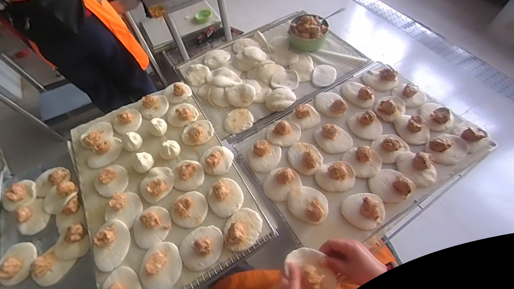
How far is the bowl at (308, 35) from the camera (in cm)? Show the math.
Endpoints: (288, 33), (328, 33)
Actual span ≈ 15.0 cm
Span in pixels = 328 - 288 = 40 px
Focal length ≈ 230 px
Depth = focal length * actual span / span in pixels = 230 * 15.0 / 40 = 86.2 cm
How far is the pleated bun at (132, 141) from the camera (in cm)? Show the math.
Endpoints: (122, 141), (143, 141)
Actual span ≈ 6.1 cm
Span in pixels = 143 - 122 = 21 px
Depth = focal length * actual span / span in pixels = 230 * 6.1 / 21 = 66.8 cm
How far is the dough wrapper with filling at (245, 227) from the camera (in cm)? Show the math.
Endpoints: (243, 207), (243, 250)
Actual span ≈ 10.0 cm
Span in pixels = 250 - 207 = 43 px
Depth = focal length * actual span / span in pixels = 230 * 10.0 / 43 = 53.5 cm
